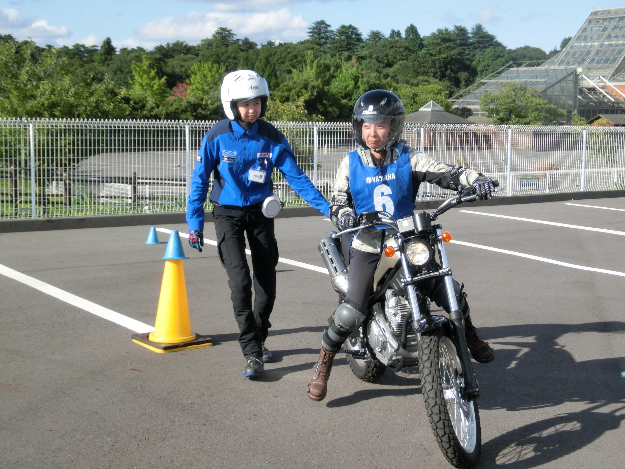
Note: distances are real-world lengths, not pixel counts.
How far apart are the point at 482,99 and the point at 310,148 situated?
3455 cm

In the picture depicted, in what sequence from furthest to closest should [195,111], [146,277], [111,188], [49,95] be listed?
[195,111] > [49,95] > [111,188] > [146,277]

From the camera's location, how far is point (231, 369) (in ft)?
15.5

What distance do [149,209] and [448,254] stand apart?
665cm

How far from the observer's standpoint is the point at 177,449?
345 cm

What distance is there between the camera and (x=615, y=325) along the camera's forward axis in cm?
588

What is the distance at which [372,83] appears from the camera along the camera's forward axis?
2498 inches

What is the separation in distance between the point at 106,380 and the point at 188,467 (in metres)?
1.43

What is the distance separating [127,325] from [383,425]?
289 centimetres

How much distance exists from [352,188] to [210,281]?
4.04m

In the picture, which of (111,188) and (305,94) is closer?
(111,188)

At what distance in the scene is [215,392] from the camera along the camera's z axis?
4273 millimetres

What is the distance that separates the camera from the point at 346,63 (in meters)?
75.1

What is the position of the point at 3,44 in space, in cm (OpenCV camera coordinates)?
(-827, -509, 1775)

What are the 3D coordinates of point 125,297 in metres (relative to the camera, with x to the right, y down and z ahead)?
(-1.93, 0.66, 6.86)

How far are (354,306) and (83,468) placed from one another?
164 cm

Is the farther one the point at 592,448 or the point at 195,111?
the point at 195,111

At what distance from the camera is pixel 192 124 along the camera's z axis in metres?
13.8

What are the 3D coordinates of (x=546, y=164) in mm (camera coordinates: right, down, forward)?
(6506, -1956, 18422)

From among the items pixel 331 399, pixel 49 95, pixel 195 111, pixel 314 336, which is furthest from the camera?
pixel 195 111

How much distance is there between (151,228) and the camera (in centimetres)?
1064

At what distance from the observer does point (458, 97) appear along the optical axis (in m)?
72.9
